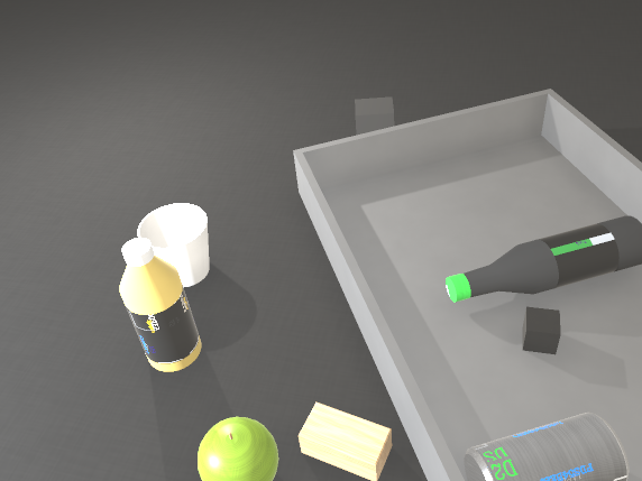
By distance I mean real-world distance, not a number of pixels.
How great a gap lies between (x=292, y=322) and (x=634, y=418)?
1.217 ft

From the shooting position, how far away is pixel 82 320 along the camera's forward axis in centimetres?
79.9

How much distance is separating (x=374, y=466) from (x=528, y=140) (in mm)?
609

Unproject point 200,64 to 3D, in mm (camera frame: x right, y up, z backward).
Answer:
(-250, 365, -1312)

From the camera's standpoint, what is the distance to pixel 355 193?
939 millimetres

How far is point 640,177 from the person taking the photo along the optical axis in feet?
2.662

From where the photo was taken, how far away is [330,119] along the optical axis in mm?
1104

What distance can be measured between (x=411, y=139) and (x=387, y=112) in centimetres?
5.9

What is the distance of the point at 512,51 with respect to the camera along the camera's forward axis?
4.030ft

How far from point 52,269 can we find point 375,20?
34.67 inches

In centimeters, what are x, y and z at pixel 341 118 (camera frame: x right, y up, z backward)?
(3.5, 21.1, -110.4)

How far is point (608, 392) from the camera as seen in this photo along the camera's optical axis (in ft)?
2.167

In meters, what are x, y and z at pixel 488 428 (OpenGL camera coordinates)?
(0.165, -0.186, -0.641)

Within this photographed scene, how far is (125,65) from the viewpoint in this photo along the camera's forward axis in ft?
4.402

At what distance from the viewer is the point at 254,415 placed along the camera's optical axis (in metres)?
0.676

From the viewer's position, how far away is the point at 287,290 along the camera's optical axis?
2.649 feet

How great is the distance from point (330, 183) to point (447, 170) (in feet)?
0.573
